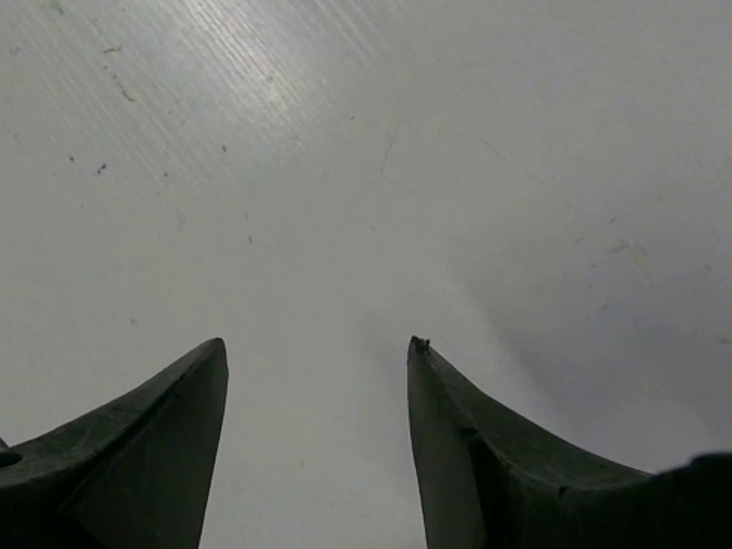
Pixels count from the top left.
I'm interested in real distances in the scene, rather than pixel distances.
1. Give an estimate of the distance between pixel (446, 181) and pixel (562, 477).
Around 168 millimeters.
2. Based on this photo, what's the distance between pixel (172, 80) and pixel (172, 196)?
That's roughly 49 millimeters.
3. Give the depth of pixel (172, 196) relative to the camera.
Maybe 256 millimeters.
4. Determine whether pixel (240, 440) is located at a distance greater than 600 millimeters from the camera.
no
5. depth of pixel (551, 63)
Approximately 204 millimeters.
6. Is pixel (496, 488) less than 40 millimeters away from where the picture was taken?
no
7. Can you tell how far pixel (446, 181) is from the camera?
Around 225 millimeters.
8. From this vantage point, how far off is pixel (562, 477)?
It's roughly 68 millimeters from the lens.
